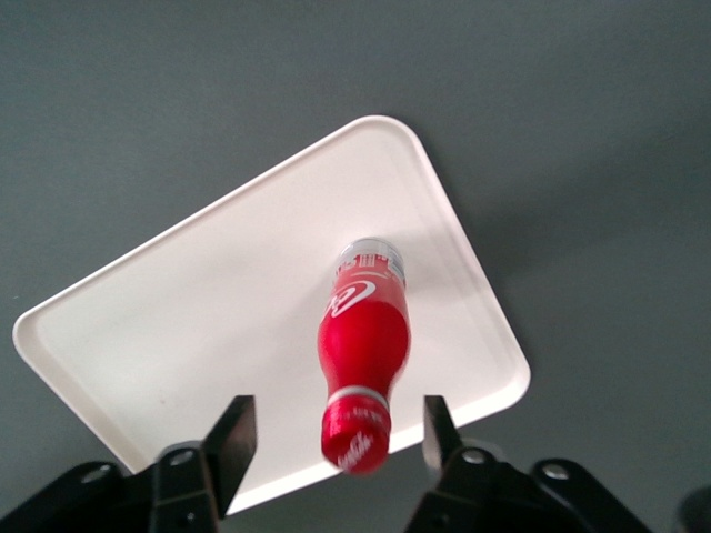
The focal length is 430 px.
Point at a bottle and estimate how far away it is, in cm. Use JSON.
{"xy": [363, 330], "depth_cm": 18.6}
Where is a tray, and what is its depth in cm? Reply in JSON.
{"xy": [203, 317], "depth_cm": 33.7}
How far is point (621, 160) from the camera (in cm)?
28.6
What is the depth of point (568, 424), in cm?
36.1
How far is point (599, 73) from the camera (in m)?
0.27
